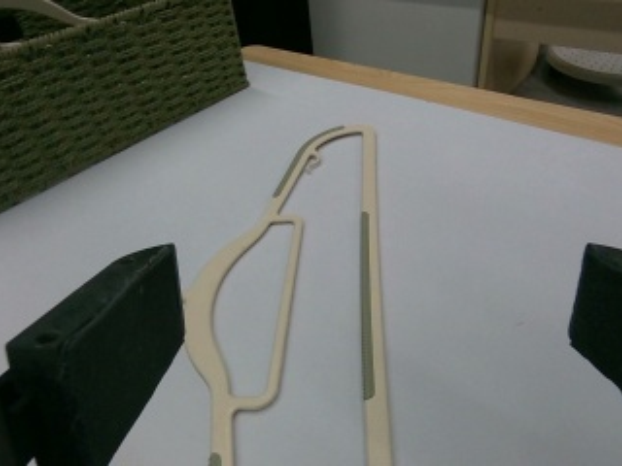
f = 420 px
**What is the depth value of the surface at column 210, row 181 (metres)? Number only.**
0.388

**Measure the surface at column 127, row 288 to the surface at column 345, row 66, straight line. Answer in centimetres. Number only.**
58.4

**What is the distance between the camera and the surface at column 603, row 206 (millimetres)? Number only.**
290

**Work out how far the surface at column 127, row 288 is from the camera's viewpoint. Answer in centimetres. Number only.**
7.4

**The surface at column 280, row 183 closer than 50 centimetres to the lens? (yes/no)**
yes

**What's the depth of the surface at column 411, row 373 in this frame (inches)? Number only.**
8.7

